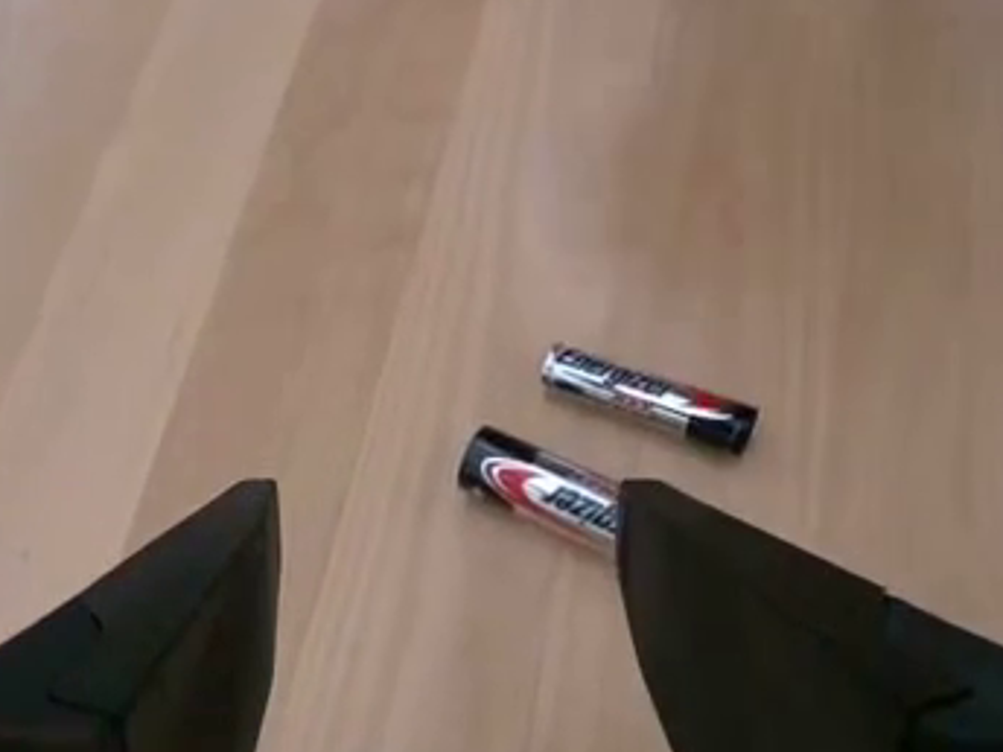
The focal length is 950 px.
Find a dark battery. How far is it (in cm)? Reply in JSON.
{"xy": [692, 412], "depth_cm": 19.0}
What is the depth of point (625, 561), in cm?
10.5
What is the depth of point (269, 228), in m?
0.24
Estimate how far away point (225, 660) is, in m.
0.08
